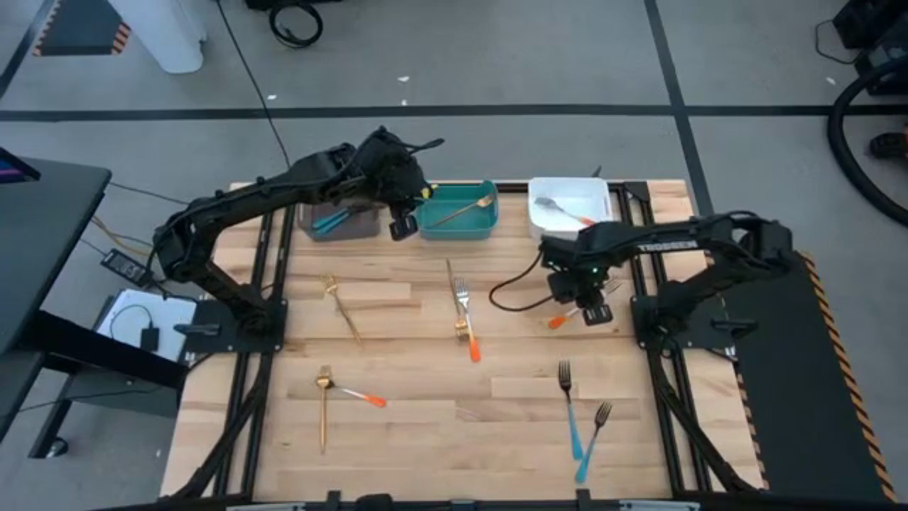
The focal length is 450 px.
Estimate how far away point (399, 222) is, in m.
0.840
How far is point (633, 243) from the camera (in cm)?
76.3
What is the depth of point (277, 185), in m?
0.694
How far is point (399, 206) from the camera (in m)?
0.859
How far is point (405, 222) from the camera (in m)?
0.832
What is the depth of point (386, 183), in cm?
81.3
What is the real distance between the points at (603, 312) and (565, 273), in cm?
11.0
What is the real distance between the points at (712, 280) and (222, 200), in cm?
81.5
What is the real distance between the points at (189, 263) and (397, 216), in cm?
34.7
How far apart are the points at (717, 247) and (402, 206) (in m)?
0.534
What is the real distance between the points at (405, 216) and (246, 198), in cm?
27.1
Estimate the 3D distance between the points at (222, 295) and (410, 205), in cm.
38.3
